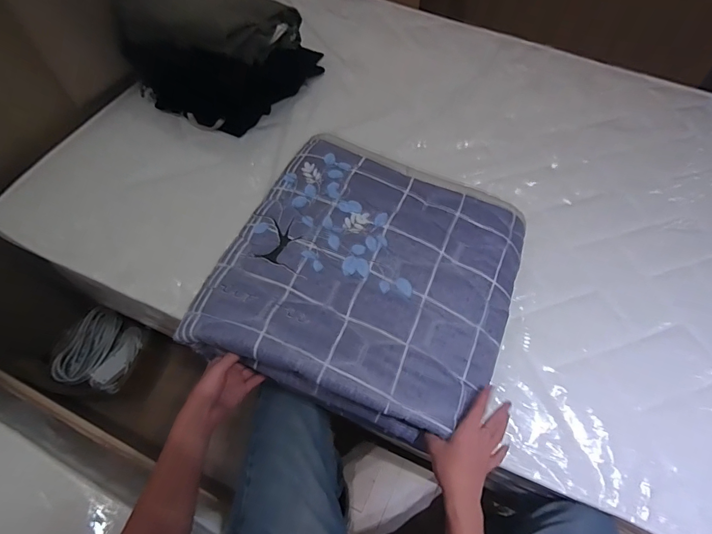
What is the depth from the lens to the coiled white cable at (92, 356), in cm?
109.5
